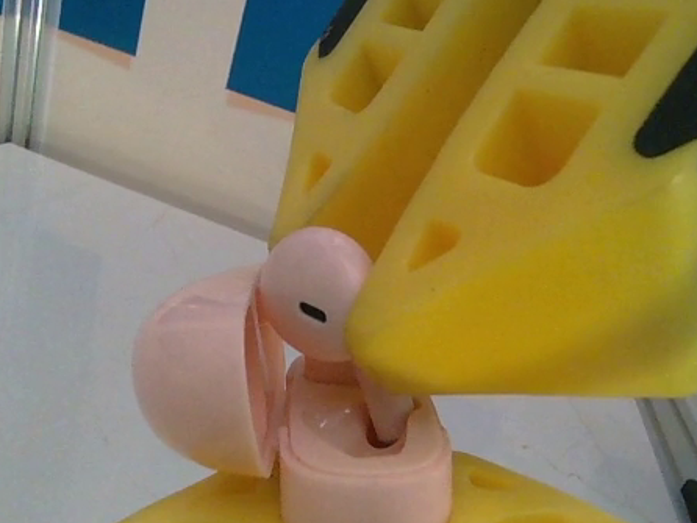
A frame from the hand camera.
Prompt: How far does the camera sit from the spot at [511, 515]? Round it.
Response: 0.07 m.

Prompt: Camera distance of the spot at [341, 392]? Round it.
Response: 0.07 m.

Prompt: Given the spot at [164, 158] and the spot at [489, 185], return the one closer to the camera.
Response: The spot at [489, 185].

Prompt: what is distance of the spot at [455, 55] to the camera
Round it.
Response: 0.08 m.

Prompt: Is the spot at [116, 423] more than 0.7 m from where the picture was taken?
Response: No.

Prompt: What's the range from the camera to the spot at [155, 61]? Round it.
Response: 0.68 m.

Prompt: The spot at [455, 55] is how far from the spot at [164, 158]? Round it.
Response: 0.67 m.

